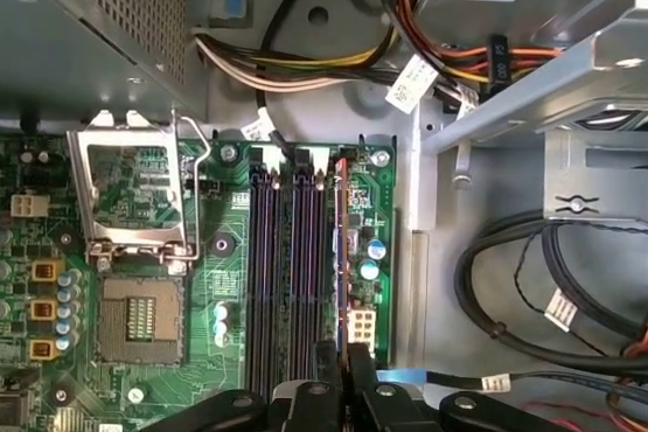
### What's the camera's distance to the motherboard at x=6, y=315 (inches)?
Depth: 8.7 in.

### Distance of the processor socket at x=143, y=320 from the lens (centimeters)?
I'd estimate 21.9 cm.

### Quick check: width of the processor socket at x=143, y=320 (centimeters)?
Best guess: 3.9 cm.

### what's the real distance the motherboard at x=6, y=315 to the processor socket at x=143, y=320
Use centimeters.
About 6.7 cm apart.

